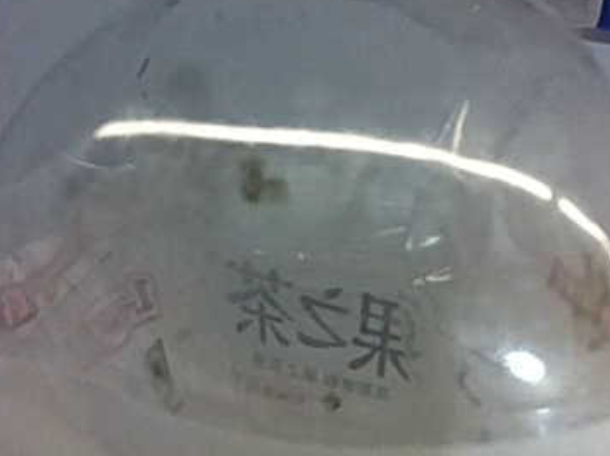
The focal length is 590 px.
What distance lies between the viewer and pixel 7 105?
0.32 metres

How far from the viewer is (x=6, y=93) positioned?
1.050 ft

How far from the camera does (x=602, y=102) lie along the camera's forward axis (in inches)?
9.24

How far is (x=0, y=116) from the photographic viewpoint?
321mm

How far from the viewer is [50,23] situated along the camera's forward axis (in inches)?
12.27

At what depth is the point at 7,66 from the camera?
32.1 centimetres
